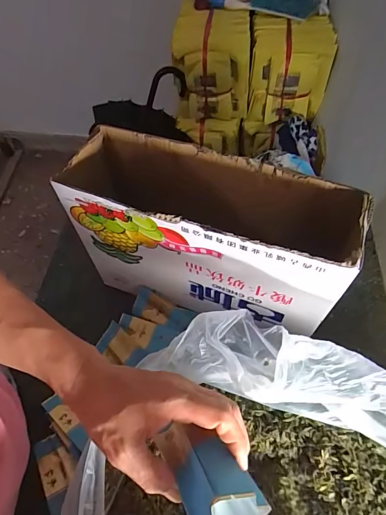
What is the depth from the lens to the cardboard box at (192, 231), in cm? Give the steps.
Opposite edges: (51, 184), (362, 265)
Actual size across the view ≈ 44.3 cm
Size in pixels = √((362 - 51)² + (265 - 184)²) = 321 px
Focal length ≈ 340 px
Distance = focal length · actual size / size in pixels = 340 · 44.3 / 321 = 46.9 cm
